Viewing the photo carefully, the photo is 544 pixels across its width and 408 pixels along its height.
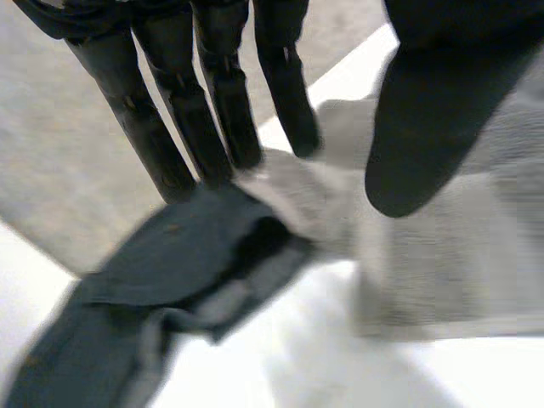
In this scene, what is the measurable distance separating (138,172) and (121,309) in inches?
15.09

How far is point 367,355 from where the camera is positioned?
199 mm

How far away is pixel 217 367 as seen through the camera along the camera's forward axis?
0.26 meters

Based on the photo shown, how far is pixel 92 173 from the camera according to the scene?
0.63 metres

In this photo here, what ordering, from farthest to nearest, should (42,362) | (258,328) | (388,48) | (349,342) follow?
(388,48)
(42,362)
(258,328)
(349,342)

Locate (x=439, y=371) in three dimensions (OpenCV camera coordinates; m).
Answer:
(0.087, 0.086, 0.172)

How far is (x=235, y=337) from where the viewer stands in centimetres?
27.0

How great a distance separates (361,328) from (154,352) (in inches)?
7.21

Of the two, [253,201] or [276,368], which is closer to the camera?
[276,368]

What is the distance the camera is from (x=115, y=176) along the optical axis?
64.8cm

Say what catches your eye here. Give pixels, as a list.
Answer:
- grey towel (442, 256)

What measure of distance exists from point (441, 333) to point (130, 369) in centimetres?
26.6

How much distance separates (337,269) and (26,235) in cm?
61.4

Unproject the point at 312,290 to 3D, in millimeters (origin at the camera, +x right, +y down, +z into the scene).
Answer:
(31, 65, 259)

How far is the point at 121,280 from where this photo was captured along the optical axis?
33.4 centimetres

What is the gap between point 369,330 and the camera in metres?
0.21

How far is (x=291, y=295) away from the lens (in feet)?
0.88

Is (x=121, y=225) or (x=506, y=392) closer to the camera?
(x=506, y=392)
